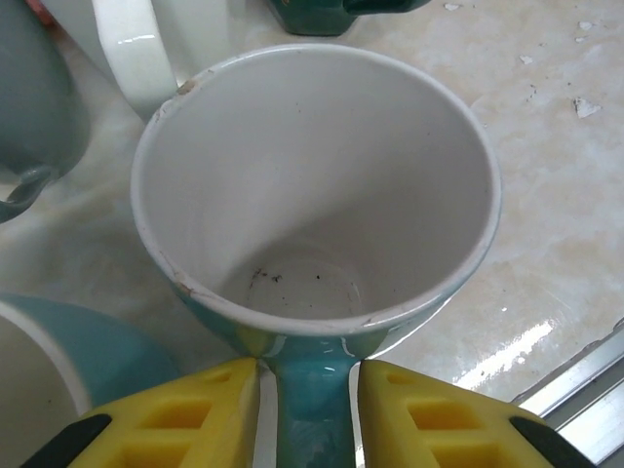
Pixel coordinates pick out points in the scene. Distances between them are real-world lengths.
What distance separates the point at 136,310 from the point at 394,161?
137 mm

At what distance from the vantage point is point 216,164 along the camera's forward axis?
0.11m

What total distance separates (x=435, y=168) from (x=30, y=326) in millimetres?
99

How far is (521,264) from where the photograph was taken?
0.19 meters

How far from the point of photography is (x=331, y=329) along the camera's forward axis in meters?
0.06

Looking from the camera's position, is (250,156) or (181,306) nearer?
(250,156)

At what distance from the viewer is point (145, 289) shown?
18.1 cm

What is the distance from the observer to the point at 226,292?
0.14 meters

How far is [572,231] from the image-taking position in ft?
0.65

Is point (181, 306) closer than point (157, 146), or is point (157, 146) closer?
point (157, 146)

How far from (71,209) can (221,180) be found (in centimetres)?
11.9

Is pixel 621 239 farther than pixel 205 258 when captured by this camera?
Yes

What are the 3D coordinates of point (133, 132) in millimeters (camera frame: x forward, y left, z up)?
(200, 90, 55)

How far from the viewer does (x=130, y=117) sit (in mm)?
202

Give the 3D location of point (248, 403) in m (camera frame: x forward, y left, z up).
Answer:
(0.078, 0.012, -0.034)

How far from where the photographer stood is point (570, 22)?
23.0cm

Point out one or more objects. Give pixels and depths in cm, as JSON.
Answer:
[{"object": "teal mug", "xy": [317, 195], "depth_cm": 13.6}, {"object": "pale blue mug", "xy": [58, 361], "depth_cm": 7.5}]

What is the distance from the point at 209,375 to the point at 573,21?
0.28 meters
